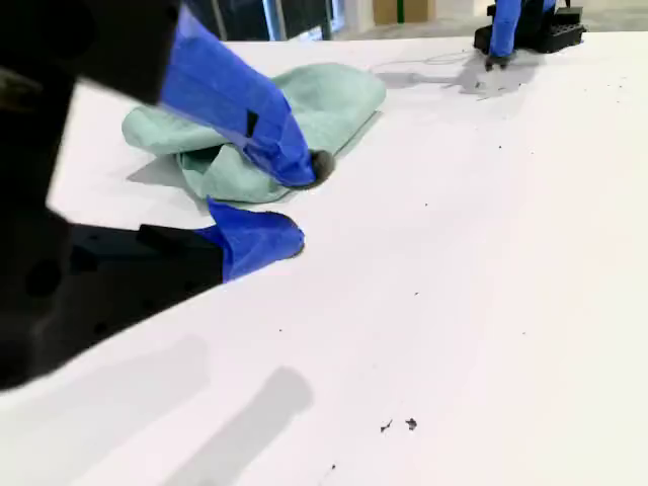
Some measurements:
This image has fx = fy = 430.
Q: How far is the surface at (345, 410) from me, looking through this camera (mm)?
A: The surface at (345, 410) sits about 135 millimeters away.
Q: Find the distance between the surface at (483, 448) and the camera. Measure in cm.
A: It's 12.2 centimeters away.
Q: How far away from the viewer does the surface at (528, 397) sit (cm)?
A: Somewhere near 13.4 centimeters.
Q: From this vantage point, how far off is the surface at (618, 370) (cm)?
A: Looks like 14.0 centimeters.
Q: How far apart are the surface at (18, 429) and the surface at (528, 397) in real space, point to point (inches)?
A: Roughly 6.2 inches.
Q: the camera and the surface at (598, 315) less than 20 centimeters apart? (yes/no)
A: yes
